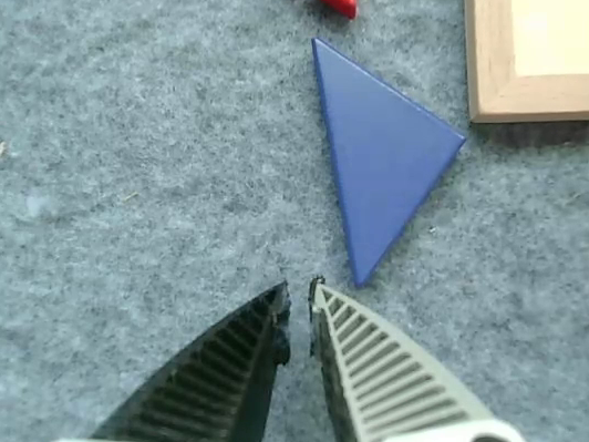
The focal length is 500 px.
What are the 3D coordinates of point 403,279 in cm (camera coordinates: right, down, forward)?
(2.9, 1.6, 13.1)

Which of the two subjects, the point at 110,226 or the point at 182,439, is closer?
the point at 182,439

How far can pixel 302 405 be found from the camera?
13.1 cm

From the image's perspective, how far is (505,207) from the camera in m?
0.130

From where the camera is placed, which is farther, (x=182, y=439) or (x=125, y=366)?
(x=125, y=366)

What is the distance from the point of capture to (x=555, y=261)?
12.8cm

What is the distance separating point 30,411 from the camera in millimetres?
137

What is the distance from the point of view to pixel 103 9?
144mm

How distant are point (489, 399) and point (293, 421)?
5.1cm

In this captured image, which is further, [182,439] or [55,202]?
[55,202]

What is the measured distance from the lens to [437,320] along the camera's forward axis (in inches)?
5.11

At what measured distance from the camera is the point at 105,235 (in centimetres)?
13.9

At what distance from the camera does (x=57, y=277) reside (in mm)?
139

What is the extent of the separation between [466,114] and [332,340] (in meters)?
0.073

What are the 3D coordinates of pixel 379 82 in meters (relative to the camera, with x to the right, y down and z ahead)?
(0.022, -0.035, 0.127)

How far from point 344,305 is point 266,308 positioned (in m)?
0.019

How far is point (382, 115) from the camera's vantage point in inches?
4.95

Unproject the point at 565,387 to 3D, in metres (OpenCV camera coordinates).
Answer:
(0.070, 0.043, 0.126)

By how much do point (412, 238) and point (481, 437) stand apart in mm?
65

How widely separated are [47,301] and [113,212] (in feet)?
0.099

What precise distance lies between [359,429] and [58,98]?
120 millimetres
